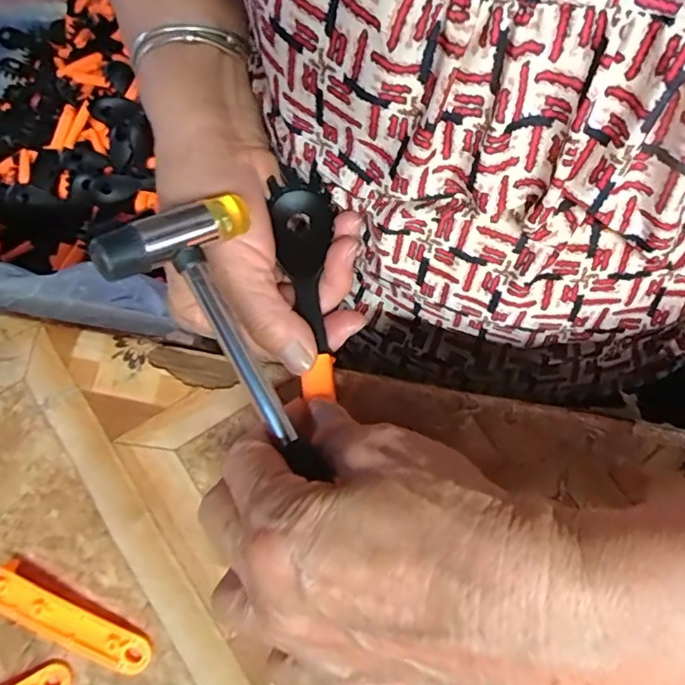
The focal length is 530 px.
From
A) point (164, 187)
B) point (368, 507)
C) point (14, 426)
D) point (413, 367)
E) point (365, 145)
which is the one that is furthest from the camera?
point (413, 367)

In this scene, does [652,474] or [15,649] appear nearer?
[652,474]

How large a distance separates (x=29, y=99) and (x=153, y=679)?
0.898 meters

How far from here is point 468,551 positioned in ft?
0.482

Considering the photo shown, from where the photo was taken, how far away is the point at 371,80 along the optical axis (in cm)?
17.7

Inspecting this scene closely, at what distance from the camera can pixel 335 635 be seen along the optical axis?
0.541 feet

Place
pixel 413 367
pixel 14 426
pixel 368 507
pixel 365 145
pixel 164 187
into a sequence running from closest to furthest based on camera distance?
pixel 368 507 < pixel 365 145 < pixel 164 187 < pixel 14 426 < pixel 413 367

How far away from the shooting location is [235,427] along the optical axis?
0.259 metres

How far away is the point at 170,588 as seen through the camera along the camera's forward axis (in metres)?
0.249

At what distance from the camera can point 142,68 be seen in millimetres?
262

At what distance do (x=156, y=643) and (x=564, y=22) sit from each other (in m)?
0.286

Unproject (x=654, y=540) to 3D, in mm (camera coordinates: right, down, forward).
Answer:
(82, 52, 137)

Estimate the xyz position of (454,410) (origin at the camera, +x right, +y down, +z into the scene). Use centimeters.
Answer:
(5.3, 3.1, 24.3)

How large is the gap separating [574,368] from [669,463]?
0.093m

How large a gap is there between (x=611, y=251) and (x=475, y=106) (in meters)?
0.095

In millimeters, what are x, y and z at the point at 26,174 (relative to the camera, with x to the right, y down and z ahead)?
(-388, -211, 674)

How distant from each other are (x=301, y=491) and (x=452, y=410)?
9.5 centimetres

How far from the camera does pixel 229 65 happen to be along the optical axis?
269mm

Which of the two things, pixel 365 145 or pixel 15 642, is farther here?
pixel 15 642

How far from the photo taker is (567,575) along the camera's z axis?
0.453 ft

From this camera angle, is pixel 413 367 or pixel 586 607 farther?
pixel 413 367

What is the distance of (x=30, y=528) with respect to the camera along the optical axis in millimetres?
264

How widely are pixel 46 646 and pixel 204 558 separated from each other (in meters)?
0.077
